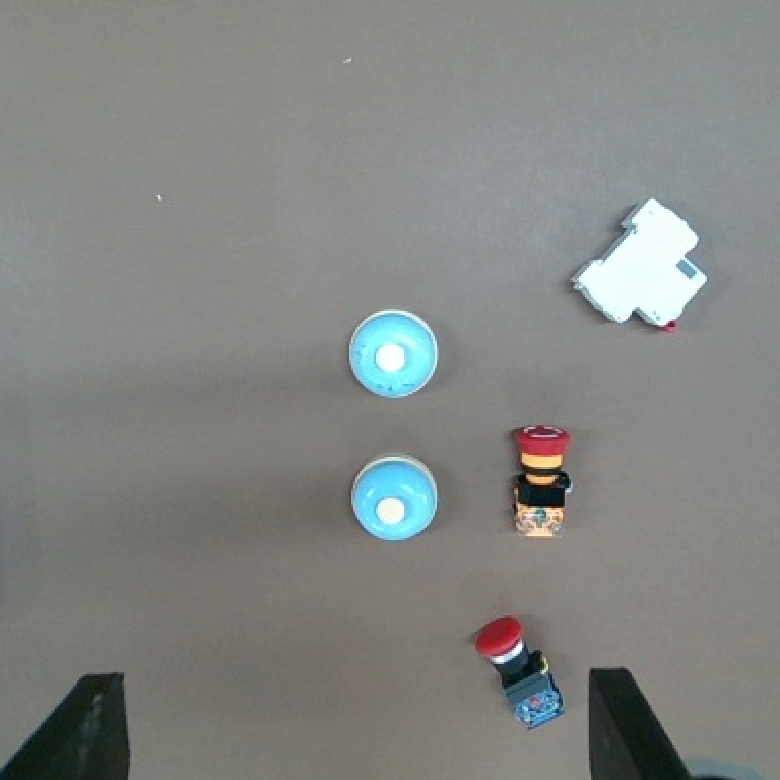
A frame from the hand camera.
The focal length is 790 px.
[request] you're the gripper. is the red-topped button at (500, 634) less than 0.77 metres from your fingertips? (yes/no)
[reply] yes
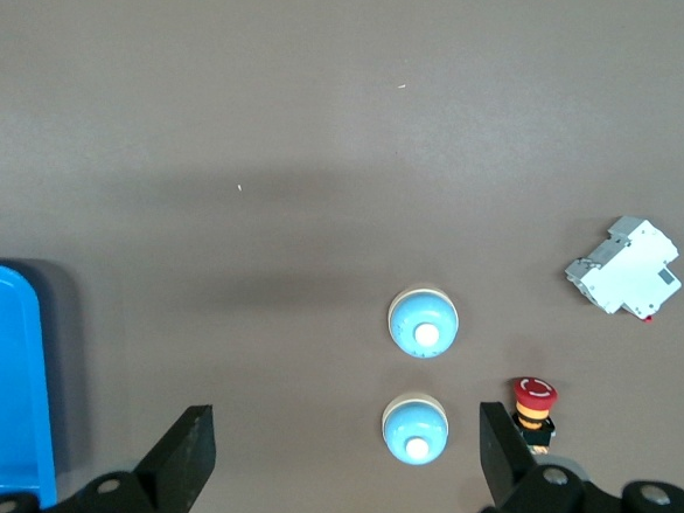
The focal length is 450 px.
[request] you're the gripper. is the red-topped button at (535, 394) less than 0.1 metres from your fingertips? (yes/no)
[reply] no
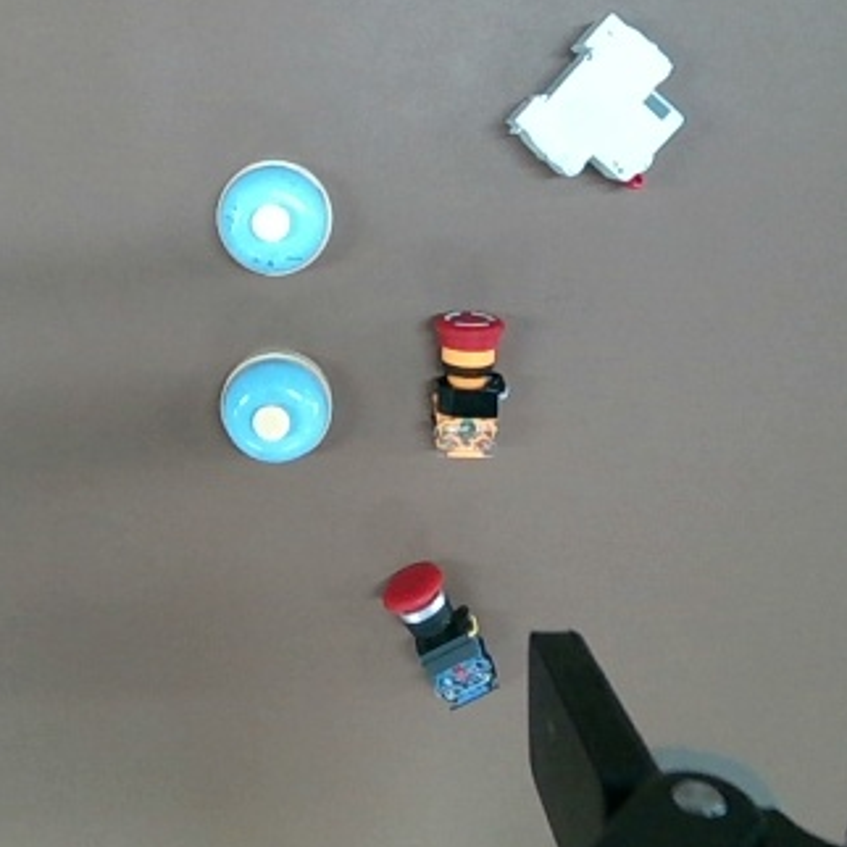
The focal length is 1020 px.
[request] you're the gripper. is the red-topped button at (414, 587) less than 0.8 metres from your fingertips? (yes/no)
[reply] yes
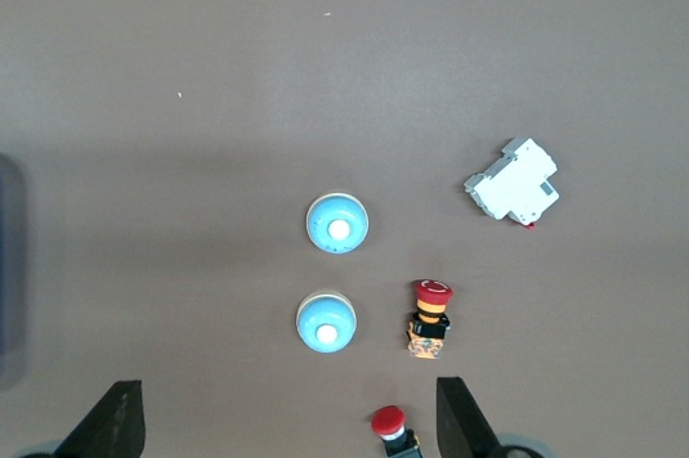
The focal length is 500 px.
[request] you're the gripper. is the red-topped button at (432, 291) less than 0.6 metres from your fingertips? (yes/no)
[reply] yes
